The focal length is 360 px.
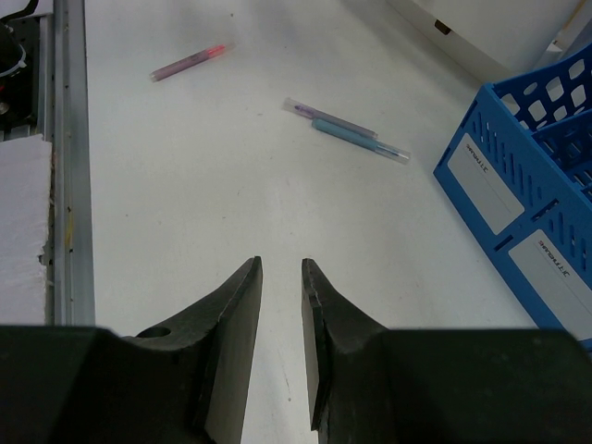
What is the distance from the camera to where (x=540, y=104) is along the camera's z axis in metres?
0.367

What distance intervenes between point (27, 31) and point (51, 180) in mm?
270

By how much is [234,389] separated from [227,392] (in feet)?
0.036

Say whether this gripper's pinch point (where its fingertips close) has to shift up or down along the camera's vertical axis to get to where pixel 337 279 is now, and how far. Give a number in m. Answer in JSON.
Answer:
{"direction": "down", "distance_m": 0.034}

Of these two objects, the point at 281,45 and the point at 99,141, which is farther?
the point at 281,45

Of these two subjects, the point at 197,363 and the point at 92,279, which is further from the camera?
the point at 92,279

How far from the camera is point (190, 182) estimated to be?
15.57 inches

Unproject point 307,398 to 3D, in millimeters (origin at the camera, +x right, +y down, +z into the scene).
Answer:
(9, 143, 301)

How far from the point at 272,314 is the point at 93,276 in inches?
6.99

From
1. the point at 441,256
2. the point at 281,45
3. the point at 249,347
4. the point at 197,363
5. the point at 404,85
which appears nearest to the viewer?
the point at 197,363

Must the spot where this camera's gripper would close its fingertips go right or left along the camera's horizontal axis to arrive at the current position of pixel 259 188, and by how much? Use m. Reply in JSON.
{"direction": "left", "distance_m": 0.033}

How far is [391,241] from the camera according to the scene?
0.365 m

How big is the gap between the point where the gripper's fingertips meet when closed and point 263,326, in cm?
19.3

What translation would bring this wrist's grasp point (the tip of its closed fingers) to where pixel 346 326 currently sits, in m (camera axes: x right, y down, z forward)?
(0.017, 0.005, -0.069)

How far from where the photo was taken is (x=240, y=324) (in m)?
0.105

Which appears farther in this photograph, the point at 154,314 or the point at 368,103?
the point at 368,103

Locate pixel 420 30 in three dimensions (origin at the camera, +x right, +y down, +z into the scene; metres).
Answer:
(0.174, -0.277, 0.504)

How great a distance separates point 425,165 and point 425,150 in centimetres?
2.1

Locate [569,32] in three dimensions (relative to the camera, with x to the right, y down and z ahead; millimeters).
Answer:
(294, -209, 386)

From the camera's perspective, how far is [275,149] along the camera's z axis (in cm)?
41.6

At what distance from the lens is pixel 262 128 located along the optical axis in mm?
430

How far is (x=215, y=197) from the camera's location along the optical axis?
1.270 ft

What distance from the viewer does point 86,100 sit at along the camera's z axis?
1.506 feet

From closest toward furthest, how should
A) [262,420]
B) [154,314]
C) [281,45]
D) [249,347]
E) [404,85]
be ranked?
[249,347], [262,420], [154,314], [404,85], [281,45]

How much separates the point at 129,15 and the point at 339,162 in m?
0.397

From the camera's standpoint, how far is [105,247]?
1.185 feet

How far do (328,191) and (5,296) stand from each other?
1.080ft
